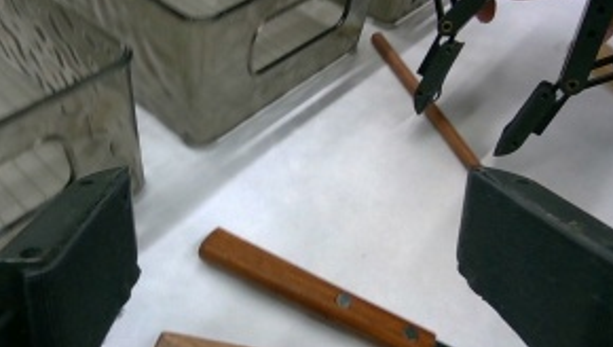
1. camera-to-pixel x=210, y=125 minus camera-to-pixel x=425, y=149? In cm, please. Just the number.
-3.6
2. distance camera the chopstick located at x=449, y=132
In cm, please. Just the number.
27.0
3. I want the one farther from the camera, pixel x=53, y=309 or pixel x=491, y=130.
pixel x=491, y=130
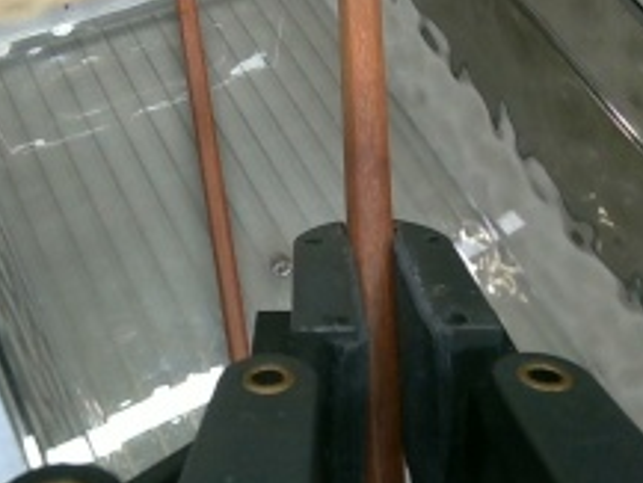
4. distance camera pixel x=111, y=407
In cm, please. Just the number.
18.5
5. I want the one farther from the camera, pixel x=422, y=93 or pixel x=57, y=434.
pixel x=422, y=93
